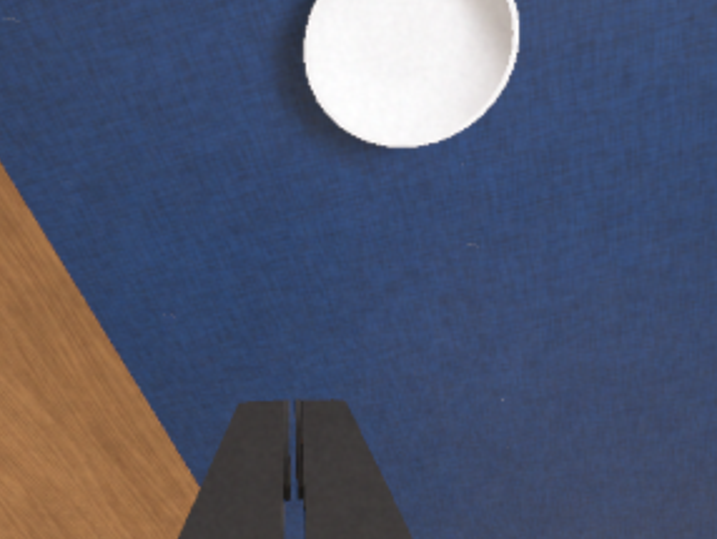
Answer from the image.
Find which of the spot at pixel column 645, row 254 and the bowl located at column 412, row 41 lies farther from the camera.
The spot at pixel column 645, row 254
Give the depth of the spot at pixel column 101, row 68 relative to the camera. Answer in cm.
Approx. 38.2 cm
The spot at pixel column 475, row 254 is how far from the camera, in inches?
Approx. 19.0 in
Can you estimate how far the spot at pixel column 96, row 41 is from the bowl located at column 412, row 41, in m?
Approx. 0.178 m
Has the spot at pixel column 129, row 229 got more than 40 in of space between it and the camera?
No
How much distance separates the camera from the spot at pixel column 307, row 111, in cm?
Approx. 40.9 cm
